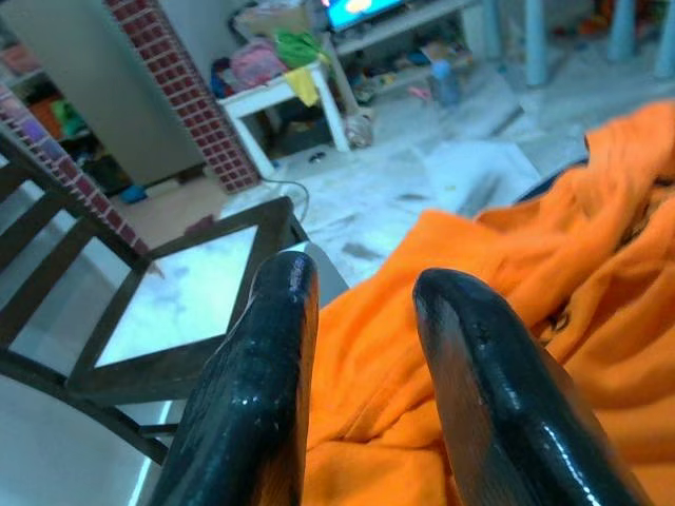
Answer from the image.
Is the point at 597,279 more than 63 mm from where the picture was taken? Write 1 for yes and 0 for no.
1
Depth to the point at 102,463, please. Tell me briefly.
Looks like 889 mm.
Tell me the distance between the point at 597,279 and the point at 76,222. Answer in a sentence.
I get 1007 mm.
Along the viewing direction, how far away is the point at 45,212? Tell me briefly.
Approximately 868 mm.
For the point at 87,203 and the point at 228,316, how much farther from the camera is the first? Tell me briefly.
by 337 mm
